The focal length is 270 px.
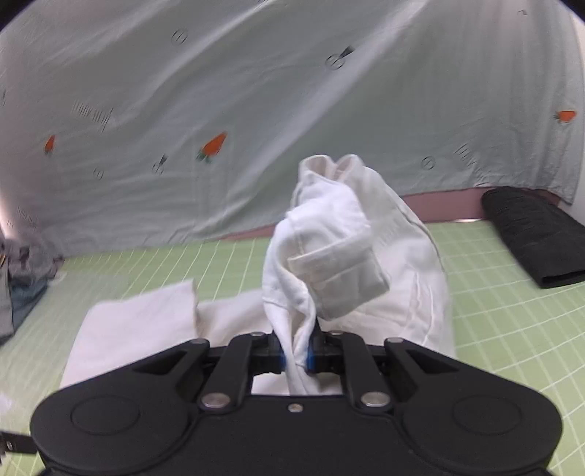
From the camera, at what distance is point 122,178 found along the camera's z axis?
0.511 m

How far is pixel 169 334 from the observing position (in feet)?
0.898

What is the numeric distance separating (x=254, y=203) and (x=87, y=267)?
45.6 centimetres

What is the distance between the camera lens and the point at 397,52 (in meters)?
0.360

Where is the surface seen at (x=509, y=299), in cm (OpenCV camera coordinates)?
(29.8, 6.3, 29.6)

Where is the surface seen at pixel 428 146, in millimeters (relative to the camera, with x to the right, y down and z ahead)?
(266, -220, 479)

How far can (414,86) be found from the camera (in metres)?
0.403

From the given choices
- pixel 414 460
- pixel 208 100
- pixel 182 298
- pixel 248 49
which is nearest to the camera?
pixel 414 460

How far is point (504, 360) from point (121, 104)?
2.444ft

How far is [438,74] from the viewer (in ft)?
1.254

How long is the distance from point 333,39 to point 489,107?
13.95 inches

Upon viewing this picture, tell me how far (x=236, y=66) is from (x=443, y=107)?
0.399 metres

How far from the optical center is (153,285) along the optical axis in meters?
0.439

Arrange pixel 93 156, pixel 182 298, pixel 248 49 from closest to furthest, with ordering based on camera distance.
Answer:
pixel 182 298 → pixel 248 49 → pixel 93 156

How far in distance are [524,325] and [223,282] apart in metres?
0.451

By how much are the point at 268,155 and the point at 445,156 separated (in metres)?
0.365

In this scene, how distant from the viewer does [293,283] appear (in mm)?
117

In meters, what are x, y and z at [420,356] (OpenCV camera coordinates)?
(0.039, 0.033, 0.077)

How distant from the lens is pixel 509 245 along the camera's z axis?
0.388 metres

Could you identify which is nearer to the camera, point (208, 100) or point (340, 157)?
point (208, 100)

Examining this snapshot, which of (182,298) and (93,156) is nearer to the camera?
(182,298)

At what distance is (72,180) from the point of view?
0.506 m
